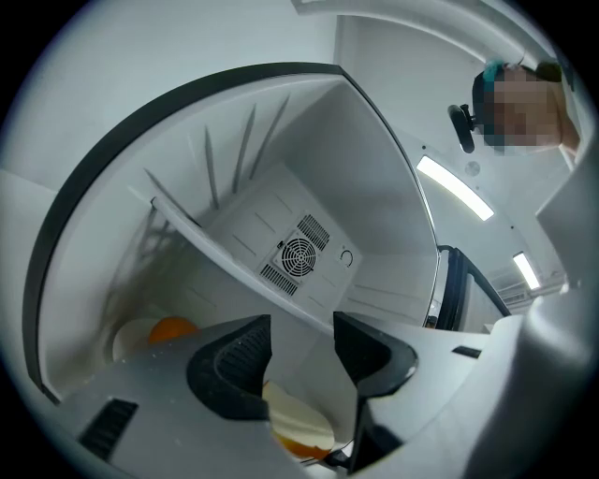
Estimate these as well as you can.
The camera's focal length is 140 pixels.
Is the spot at pixel (362, 179) less than 31 cm away from where the picture was taken?
Yes
Calculate the distance from the spot at pixel (306, 365) to the spot at pixel (404, 260). Give it in cm.
33.5 cm
Measure how far the spot at pixel (359, 268) and the vent seen at (297, 252) are from each other. Give it in cm.
20.0 cm
Which of the spot at pixel (359, 268) and the vent seen at (297, 252) is at the greater distance from the camera?
The spot at pixel (359, 268)
